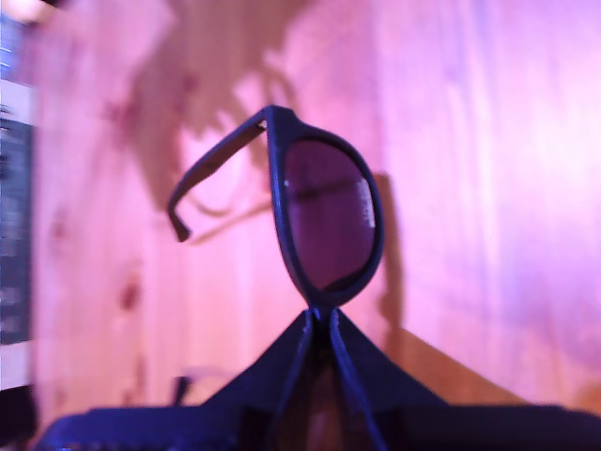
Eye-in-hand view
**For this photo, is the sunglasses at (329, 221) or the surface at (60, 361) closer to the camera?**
the sunglasses at (329, 221)

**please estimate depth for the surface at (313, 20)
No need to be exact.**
196 mm

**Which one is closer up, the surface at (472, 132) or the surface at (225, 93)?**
the surface at (472, 132)

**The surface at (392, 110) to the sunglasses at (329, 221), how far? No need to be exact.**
58 mm

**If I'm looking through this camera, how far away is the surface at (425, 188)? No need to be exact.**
155 mm

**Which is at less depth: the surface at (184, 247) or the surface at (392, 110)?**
the surface at (392, 110)

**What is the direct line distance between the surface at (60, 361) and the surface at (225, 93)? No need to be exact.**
271 mm

